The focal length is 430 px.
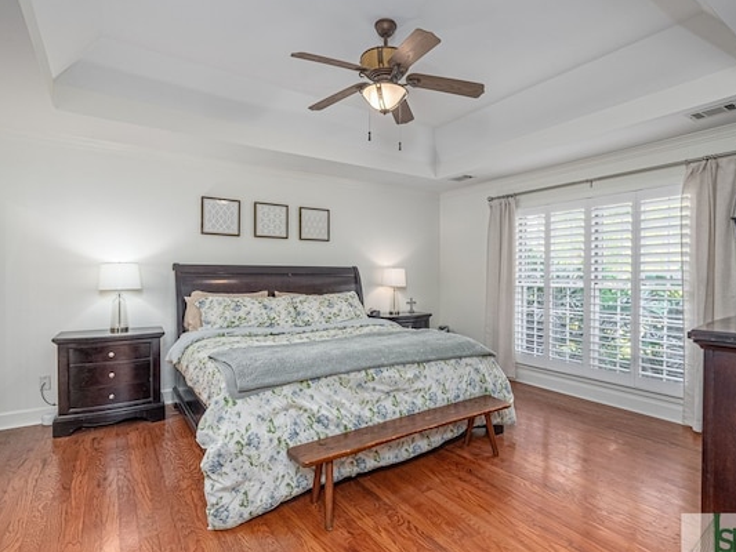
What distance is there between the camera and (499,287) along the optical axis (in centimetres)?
511

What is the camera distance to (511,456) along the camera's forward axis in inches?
117

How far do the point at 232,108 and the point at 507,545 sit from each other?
149 inches

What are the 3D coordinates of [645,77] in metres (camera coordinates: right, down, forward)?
(2.08, -1.49, 3.15)

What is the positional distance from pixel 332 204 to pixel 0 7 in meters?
3.53

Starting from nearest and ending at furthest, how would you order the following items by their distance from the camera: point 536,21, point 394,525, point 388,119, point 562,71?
1. point 394,525
2. point 536,21
3. point 562,71
4. point 388,119

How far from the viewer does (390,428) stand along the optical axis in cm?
257

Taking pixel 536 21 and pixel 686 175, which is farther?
pixel 686 175

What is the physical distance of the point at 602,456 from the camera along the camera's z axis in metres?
2.97

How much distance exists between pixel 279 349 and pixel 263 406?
0.50 metres

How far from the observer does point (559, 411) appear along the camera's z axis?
3943 mm

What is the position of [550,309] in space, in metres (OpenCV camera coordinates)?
(2.04, 0.38, 4.70)

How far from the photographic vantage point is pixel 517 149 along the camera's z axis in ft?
13.9

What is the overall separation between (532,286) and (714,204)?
1.90 metres

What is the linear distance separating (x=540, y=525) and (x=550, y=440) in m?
1.22

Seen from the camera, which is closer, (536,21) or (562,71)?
(536,21)

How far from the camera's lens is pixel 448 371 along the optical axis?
311cm

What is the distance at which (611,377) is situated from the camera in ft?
13.5

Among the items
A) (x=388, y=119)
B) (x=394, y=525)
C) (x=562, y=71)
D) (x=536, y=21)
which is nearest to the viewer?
(x=394, y=525)

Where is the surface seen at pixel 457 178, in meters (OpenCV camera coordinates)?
(1.11, -1.19, 5.20)

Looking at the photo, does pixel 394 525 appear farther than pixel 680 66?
No

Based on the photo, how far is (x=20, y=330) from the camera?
371 centimetres

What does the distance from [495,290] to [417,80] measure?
10.4ft
